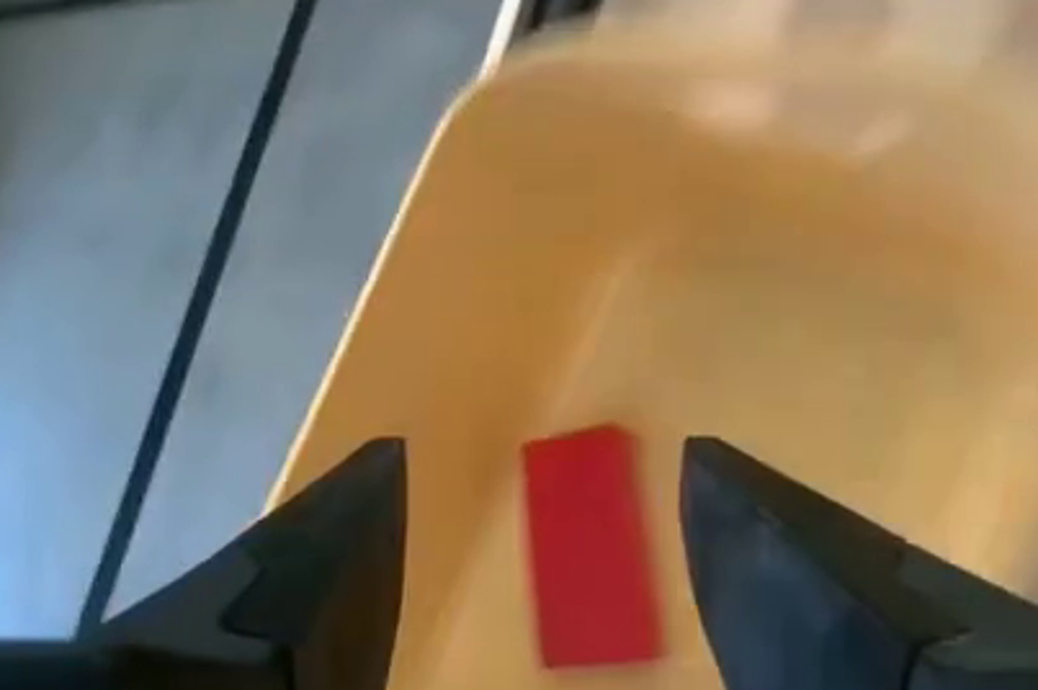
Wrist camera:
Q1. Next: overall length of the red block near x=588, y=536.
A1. I make the red block near x=588, y=536 about 5.8 centimeters.

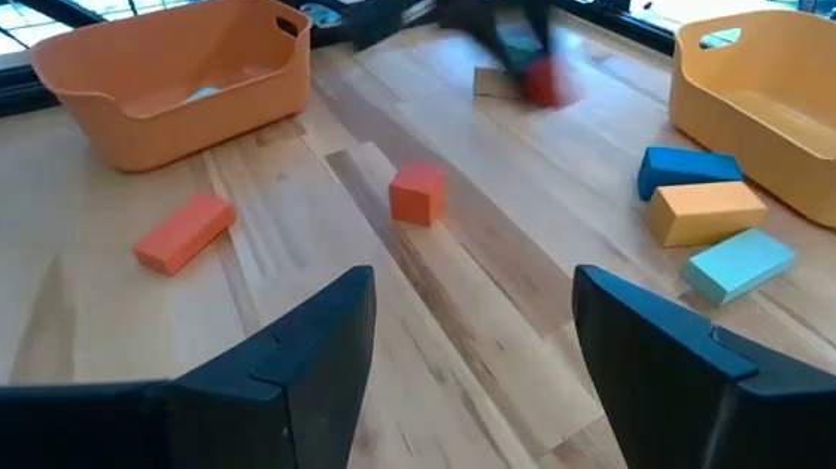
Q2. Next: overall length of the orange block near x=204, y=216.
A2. I make the orange block near x=204, y=216 about 6.3 centimeters.

